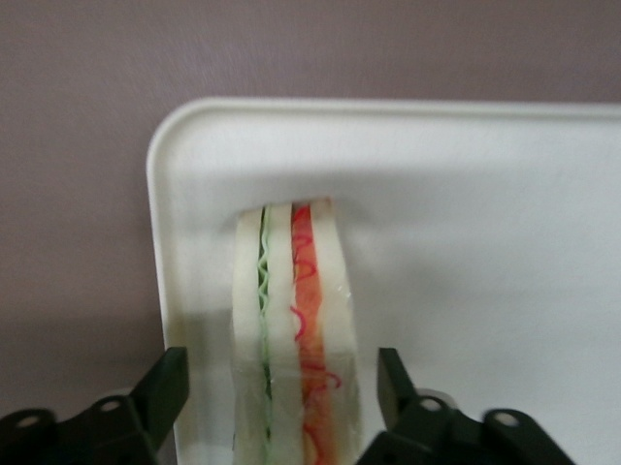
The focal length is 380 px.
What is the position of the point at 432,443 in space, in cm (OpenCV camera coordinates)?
(2.9, 5.0, 9.1)

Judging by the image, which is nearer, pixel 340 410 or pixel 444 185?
pixel 340 410

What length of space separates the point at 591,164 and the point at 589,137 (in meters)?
0.014

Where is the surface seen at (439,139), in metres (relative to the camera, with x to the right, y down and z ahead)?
(0.063, -0.049, 0.187)

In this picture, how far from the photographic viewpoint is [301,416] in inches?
5.51

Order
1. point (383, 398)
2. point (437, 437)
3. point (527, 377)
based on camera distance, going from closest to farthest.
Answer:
point (437, 437) → point (383, 398) → point (527, 377)

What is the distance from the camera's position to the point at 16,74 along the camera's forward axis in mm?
173

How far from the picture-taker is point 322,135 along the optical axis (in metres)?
0.184

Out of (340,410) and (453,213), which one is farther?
(453,213)

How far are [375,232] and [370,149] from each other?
0.043 m

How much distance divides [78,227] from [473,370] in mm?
235

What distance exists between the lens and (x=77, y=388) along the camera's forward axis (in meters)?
0.216

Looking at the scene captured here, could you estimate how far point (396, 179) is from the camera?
0.628 ft

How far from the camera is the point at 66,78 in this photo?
0.572 ft

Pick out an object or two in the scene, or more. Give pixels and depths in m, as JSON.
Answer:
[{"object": "sandwich", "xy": [296, 330], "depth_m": 0.153}, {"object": "tray", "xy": [486, 243], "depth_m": 0.203}]

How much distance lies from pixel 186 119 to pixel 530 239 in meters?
0.188

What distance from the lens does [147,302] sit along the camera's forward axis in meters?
0.205

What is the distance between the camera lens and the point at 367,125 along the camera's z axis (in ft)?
0.603
